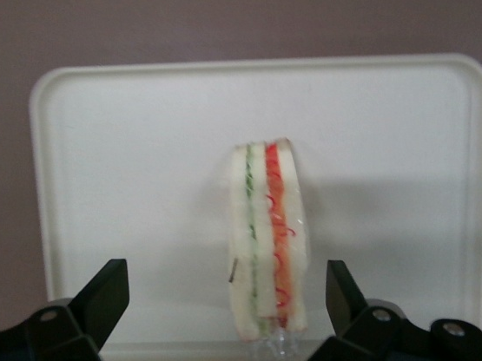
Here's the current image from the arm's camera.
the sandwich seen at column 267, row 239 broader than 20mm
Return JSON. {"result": true}
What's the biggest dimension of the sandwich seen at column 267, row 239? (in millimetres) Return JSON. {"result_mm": 146}
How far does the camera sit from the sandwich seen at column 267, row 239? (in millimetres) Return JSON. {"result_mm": 233}
